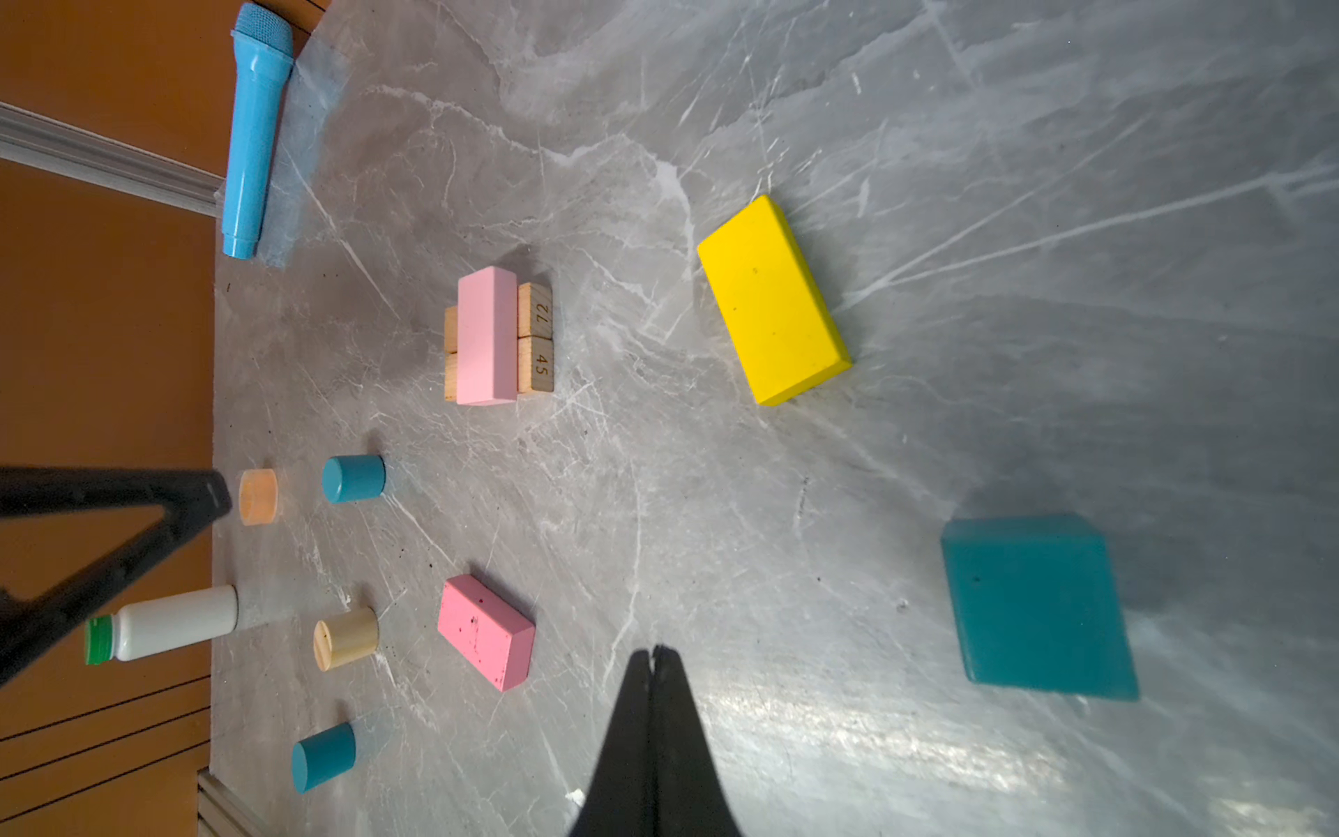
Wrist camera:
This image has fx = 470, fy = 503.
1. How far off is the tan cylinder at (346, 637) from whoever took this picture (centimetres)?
Approx. 31.3 cm
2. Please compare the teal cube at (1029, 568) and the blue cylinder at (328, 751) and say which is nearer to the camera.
The teal cube
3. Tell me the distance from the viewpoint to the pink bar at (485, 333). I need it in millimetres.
Approx. 222 mm
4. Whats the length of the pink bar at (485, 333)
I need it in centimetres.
Approx. 6.1 cm
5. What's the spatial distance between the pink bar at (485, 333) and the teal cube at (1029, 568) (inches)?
Approx. 8.3 in
